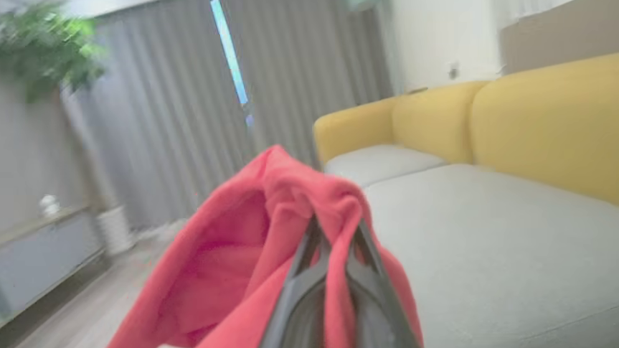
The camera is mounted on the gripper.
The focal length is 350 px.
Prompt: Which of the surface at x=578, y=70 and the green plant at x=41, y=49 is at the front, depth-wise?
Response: The surface at x=578, y=70.

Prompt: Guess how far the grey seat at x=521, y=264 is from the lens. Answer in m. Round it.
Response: 0.6 meters.

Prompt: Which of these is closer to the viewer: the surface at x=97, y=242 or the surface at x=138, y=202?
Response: The surface at x=97, y=242.

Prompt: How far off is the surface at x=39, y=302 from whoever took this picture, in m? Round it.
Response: 2.2 meters.

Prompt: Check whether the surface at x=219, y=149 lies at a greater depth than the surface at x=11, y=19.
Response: Yes.

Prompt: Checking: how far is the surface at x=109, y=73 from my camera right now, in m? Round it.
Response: 3.4 meters.

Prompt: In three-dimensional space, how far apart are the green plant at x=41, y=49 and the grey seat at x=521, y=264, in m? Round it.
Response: 3.1 meters.

